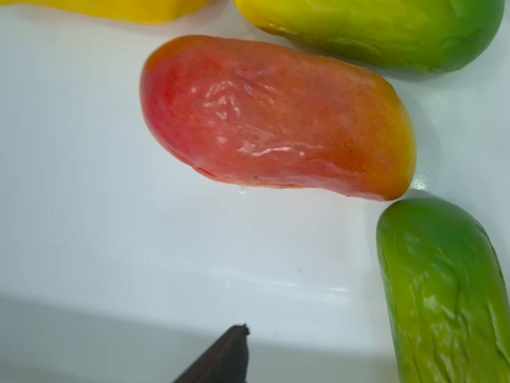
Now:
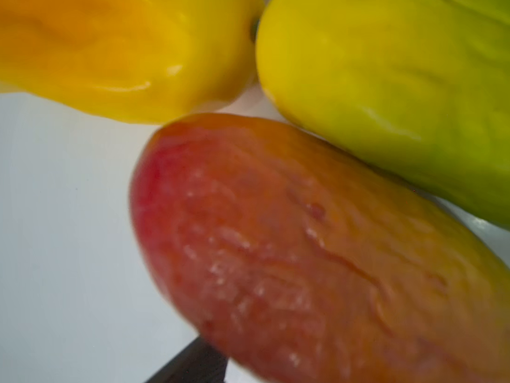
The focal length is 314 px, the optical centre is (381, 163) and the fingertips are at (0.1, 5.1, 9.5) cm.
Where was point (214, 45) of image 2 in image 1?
out of view
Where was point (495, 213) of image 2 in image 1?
[383, 47]
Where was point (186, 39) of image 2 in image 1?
out of view
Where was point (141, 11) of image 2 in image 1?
out of view
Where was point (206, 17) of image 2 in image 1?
out of view
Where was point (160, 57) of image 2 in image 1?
out of view
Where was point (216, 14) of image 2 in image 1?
out of view
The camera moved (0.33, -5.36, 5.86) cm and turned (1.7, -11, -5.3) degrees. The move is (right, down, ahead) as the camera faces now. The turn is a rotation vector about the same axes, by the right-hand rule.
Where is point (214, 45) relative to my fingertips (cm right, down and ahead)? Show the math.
Match in image 1: out of view, so can't triangulate
Depth by eye: about 8.8 cm
Right of the camera: about -4.7 cm
Down from the camera: about -3.1 cm
Offset = (right, down, depth) - fingertips = (-4.7, -3.1, 8.8) - (0.1, 5.1, 9.5) = (-4.8, -8.2, -0.7) cm
Is that point where the fingertips would close? no
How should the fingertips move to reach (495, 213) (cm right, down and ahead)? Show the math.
Match in image 1: (383, 47)
Lens distortion: small, but non-square pixels can throw off triangulation
Depth by eye: about 7.5 cm
Right of the camera = (x - centre x) * depth / focal length = (495 - 381) * 7.5 / 314 = 2.7 cm
Down from the camera = (y - centre y) * depth / focal length = (213 - 163) * 7.5 / 314 = 1.2 cm
Offset = (right, down, depth) - fingertips = (2.7, 1.2, 7.5) - (0.1, 5.1, 9.5) = (2.6, -3.9, -2.0) cm
Is that point where the fingertips would close? no
